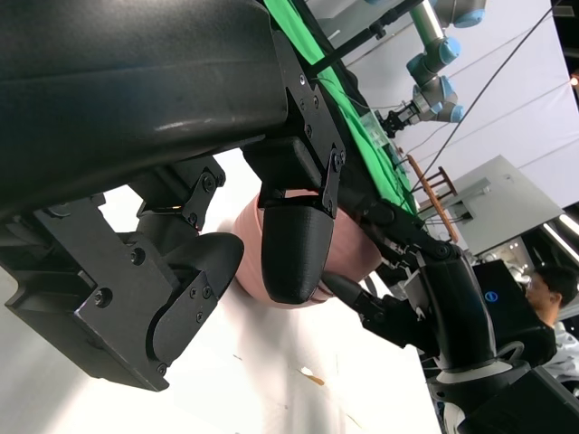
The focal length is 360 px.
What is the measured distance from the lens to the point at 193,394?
0.225 metres

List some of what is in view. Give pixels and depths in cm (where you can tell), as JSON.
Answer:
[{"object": "person", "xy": [547, 289]}, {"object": "bowls", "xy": [348, 260], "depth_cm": 29.7}]

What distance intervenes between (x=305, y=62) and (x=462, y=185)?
1193 millimetres

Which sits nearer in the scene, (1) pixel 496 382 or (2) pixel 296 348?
(1) pixel 496 382

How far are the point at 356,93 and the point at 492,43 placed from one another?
3.699ft

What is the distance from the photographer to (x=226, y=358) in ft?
0.877

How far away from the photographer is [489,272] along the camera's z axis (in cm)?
162.6

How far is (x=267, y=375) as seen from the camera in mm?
298

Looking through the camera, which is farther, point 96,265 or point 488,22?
point 488,22

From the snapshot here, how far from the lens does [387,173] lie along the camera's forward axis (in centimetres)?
114.0

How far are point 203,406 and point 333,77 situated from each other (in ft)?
3.418

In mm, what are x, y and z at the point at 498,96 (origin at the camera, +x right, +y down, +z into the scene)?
(1208, -718, 2111)

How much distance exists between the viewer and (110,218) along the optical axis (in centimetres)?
24.0

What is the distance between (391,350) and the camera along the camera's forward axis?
0.628 m

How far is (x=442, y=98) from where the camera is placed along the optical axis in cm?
140.5

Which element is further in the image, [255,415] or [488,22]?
[488,22]

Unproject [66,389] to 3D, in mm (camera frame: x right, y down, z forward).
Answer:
(-107, 81, 166)

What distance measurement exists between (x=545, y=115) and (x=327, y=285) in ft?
8.060
